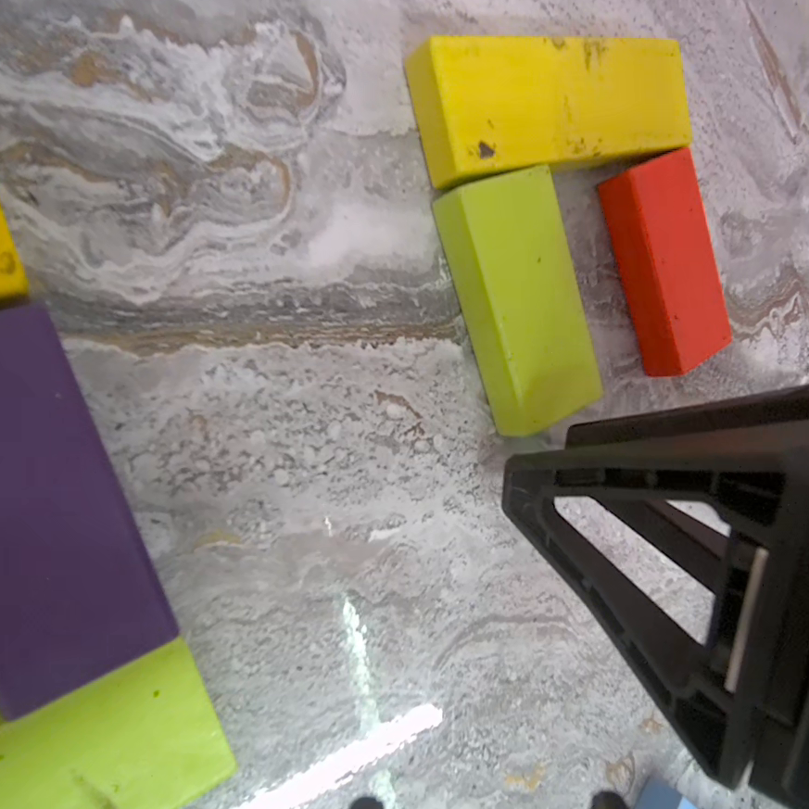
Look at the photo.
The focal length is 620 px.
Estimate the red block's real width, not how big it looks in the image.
3.2 cm.
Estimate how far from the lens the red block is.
18.5 cm.
